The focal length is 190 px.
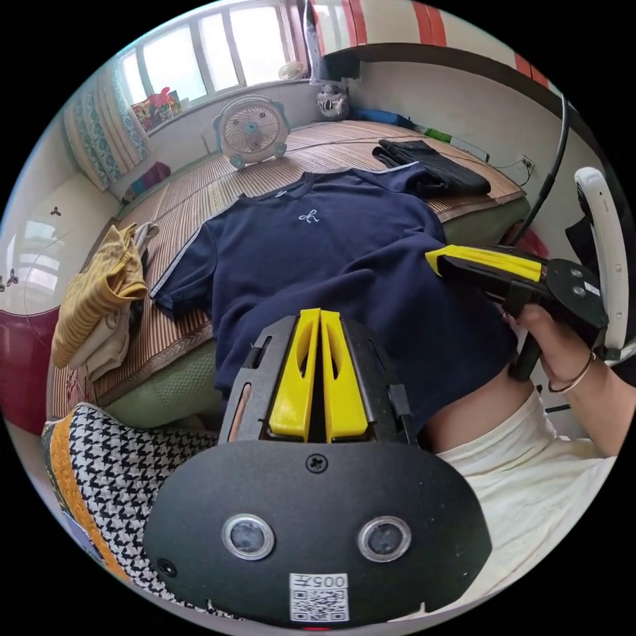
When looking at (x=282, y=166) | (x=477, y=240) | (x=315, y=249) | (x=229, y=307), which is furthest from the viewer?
(x=282, y=166)

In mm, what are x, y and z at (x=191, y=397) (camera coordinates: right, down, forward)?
(-258, 151, 300)

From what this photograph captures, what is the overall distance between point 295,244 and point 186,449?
0.595 m

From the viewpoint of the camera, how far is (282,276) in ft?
1.106

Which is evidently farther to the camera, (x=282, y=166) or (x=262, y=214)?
(x=282, y=166)

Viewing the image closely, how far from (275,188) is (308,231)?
0.867 feet

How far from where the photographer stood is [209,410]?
0.334 metres

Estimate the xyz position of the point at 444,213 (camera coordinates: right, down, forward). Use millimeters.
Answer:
(327, -286, 378)

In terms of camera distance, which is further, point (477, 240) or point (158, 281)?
point (477, 240)

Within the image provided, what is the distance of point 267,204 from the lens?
1.414 ft

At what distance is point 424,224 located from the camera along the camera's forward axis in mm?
340

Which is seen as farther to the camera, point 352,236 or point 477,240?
point 477,240

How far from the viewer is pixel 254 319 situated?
22.3 cm

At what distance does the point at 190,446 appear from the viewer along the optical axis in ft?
1.223

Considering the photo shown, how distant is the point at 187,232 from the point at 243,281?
0.332 m

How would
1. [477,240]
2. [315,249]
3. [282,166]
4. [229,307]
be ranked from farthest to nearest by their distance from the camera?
[282,166]
[477,240]
[315,249]
[229,307]

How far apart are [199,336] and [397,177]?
2.130ft

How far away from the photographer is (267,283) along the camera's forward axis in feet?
1.085

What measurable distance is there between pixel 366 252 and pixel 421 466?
1.160 feet

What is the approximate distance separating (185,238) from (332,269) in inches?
17.50

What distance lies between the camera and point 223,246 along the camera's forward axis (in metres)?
0.374

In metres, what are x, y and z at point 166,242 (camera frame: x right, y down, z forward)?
(-0.497, -0.257, 0.445)

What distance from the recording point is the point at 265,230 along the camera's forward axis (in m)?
0.391
